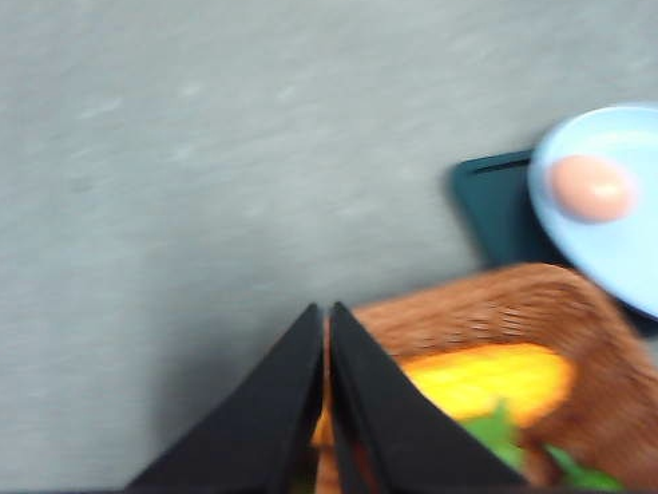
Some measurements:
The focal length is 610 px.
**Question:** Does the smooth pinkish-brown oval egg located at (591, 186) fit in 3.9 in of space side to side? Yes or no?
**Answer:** Yes.

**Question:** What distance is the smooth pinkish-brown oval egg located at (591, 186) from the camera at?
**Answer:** 16.7 in or so.

